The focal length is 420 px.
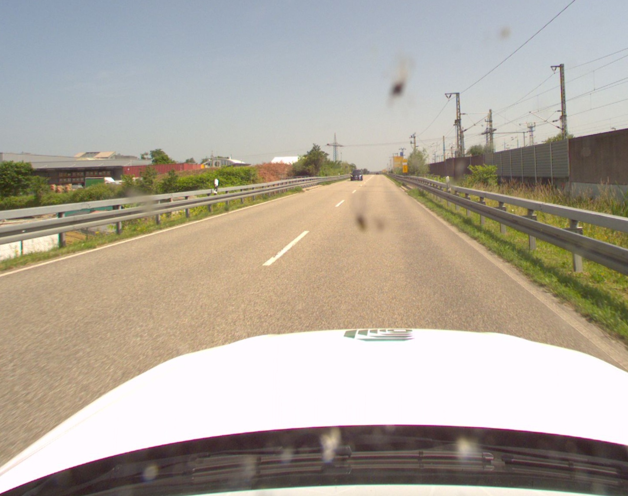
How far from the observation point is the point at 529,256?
6.94m

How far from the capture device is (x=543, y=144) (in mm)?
22943

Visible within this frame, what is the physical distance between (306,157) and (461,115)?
68.9ft

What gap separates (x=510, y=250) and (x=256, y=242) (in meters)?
5.40

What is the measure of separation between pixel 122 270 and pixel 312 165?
4669 cm

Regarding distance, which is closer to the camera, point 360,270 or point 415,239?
point 360,270

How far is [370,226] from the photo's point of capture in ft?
39.2

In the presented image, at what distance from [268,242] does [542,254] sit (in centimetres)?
571

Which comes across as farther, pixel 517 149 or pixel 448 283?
pixel 517 149

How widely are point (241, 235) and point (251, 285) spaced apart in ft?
16.4

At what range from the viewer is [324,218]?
1409cm

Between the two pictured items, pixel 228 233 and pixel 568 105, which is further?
pixel 568 105

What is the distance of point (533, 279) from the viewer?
18.2 feet

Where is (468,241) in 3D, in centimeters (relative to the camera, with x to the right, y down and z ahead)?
(337, -13, 886)

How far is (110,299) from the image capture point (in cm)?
578

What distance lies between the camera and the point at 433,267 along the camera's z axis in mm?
6607

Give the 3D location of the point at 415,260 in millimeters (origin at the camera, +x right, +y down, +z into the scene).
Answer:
(1804, 215, 7297)

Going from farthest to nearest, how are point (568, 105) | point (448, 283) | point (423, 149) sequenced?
1. point (423, 149)
2. point (568, 105)
3. point (448, 283)

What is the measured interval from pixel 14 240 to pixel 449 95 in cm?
4612

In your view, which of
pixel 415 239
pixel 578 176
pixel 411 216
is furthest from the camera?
pixel 578 176

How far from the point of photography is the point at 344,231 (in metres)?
11.0

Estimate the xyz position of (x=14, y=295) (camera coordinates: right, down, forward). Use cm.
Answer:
(-370, 52, 609)

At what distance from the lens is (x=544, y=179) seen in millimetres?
23440
